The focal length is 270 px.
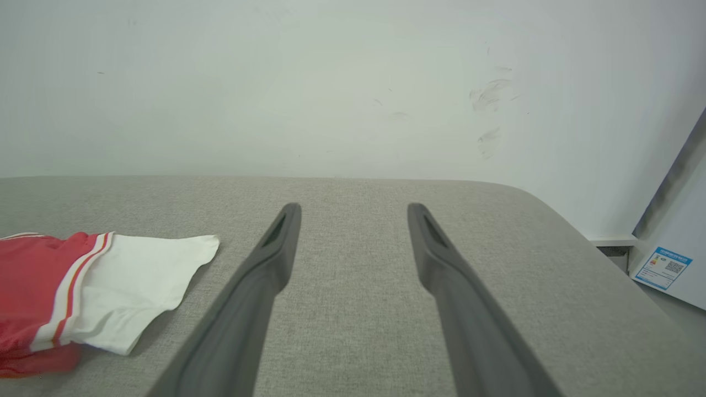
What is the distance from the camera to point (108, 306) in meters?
0.210

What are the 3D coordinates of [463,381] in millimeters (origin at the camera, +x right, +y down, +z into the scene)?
(26, 44, 61)

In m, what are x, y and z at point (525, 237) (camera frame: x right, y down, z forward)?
(0.212, 0.052, 0.323)

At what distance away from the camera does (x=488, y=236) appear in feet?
1.054

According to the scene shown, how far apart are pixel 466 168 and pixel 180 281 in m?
0.621

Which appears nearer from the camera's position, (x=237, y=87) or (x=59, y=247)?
(x=59, y=247)

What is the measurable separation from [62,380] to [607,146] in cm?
98.0

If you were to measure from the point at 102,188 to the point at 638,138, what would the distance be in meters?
1.123

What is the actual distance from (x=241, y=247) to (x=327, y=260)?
9.5 centimetres

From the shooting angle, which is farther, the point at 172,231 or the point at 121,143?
the point at 121,143

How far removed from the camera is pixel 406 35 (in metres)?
0.524

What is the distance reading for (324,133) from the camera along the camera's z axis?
616 millimetres

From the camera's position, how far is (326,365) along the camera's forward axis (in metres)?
0.188

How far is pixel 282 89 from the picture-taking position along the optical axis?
0.572 m

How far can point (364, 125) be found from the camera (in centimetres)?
60.8

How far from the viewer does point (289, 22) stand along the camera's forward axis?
513 millimetres

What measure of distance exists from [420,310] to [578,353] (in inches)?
4.86

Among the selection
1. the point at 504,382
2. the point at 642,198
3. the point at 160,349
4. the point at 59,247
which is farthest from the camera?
the point at 642,198

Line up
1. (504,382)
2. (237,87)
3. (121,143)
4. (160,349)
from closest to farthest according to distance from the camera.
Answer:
(504,382) < (160,349) < (237,87) < (121,143)

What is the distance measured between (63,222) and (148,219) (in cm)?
11.2

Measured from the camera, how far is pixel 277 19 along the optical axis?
511 millimetres

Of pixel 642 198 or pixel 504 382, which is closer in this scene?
pixel 504 382

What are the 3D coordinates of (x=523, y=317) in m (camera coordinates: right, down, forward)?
(0.147, 0.106, 0.226)
